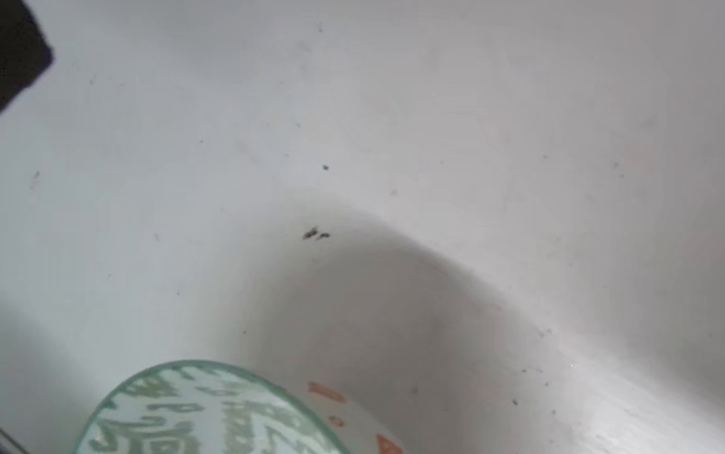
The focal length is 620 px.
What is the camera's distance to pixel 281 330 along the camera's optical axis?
21.4 cm

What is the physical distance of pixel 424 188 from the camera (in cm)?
18.2

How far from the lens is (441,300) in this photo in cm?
17.8

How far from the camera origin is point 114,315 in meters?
0.259

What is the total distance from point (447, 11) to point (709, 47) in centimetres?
7.2

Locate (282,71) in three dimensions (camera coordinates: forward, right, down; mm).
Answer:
(212, -21, -43)

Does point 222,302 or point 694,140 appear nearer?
point 694,140

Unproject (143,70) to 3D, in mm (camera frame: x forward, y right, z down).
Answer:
(247, -68, -47)

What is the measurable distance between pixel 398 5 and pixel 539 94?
0.050 meters

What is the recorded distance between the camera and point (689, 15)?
140 mm

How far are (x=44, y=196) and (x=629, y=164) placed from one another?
224 mm

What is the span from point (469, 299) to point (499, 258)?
1.4 cm

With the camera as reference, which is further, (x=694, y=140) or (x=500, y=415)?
(x=500, y=415)

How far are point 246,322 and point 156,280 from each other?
0.137ft

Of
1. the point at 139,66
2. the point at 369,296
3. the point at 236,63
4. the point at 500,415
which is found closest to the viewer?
the point at 500,415

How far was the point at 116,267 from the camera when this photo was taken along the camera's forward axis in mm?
258

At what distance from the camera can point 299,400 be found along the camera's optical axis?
13.9cm

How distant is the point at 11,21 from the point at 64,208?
0.155 metres

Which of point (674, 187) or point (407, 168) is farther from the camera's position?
point (407, 168)

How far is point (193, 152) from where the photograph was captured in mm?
234

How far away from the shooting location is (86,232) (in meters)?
0.267

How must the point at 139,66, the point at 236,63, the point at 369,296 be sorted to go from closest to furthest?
the point at 369,296, the point at 236,63, the point at 139,66

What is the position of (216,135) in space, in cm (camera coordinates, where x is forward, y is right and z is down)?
(22.9, -4.3, -2.6)
